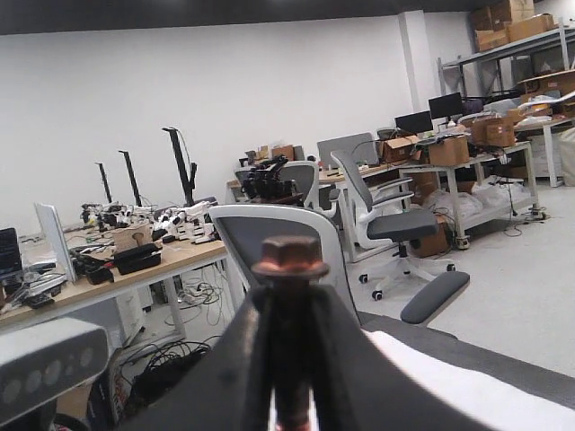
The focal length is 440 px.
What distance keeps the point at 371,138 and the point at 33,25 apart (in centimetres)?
315.1

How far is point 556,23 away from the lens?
17.553 feet

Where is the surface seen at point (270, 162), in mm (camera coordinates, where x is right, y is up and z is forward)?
(-87, 167, 2251)

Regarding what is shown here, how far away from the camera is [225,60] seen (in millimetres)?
4831

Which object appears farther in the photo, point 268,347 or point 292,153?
point 292,153

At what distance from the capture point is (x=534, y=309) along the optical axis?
87.32 inches

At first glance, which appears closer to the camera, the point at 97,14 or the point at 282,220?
the point at 282,220

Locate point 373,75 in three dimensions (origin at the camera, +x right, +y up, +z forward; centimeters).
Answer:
(111.2, 154.6, 574.4)

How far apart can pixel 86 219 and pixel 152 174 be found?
78.0cm

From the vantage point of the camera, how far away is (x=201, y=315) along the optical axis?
306.1 cm

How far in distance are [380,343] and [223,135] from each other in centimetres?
427.3

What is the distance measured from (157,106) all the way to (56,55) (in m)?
0.99

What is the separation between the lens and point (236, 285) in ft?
6.33

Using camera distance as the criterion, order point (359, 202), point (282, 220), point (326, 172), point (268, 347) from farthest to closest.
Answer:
point (326, 172) → point (359, 202) → point (282, 220) → point (268, 347)

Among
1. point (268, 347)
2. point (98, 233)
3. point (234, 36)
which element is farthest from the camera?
point (234, 36)

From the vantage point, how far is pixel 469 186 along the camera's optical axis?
3.75 meters

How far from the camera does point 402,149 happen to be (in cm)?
356.4

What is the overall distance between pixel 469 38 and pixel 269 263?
7121 millimetres

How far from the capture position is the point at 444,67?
6172 millimetres

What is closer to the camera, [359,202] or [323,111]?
[359,202]

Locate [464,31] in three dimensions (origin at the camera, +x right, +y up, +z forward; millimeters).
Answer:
(2499, 2310, 6297)

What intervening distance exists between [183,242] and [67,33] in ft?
10.18

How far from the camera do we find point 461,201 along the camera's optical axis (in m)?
3.49
